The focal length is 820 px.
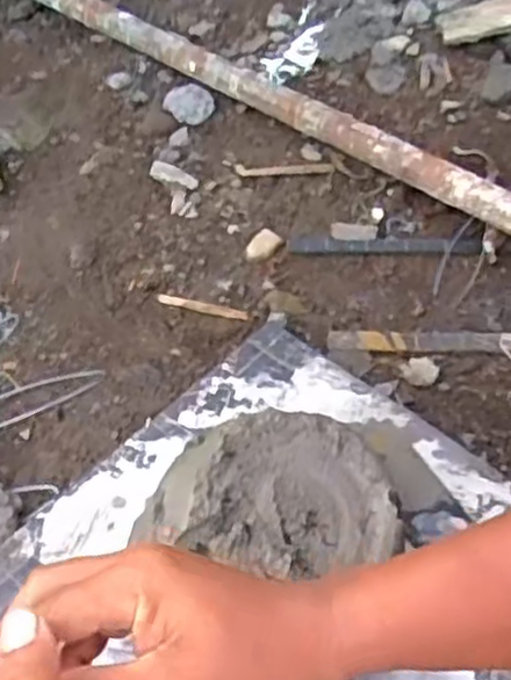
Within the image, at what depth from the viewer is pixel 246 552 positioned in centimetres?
67.6

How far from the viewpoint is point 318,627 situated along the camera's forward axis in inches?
14.03

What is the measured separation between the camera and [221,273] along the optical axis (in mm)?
1044

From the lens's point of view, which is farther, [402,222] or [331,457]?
[402,222]

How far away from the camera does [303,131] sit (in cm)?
115.7

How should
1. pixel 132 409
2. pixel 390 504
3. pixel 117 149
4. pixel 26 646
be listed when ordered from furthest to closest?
1. pixel 117 149
2. pixel 132 409
3. pixel 390 504
4. pixel 26 646

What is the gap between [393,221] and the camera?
43.72 inches

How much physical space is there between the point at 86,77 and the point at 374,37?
18.49 inches

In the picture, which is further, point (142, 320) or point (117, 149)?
point (117, 149)

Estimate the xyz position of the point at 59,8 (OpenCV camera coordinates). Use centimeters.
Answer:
(-33.0, -56.0, 137.0)

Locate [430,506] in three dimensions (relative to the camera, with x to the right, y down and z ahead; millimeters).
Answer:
(174, 166, 815)

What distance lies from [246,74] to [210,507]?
73.8 centimetres

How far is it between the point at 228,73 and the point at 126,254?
0.325 m

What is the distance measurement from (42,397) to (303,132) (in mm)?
527

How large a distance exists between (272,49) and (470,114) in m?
0.335

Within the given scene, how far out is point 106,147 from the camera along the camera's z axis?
1.192 metres

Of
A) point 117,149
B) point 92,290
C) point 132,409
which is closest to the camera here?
point 132,409

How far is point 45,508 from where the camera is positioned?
32.78 inches

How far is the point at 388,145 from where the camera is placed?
1.081 meters

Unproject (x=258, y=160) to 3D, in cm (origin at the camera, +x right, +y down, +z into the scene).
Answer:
(0.4, -25.9, 117.0)

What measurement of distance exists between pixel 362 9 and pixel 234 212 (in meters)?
0.498

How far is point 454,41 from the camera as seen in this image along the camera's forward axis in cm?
130.5

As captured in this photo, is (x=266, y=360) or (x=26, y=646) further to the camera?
(x=266, y=360)
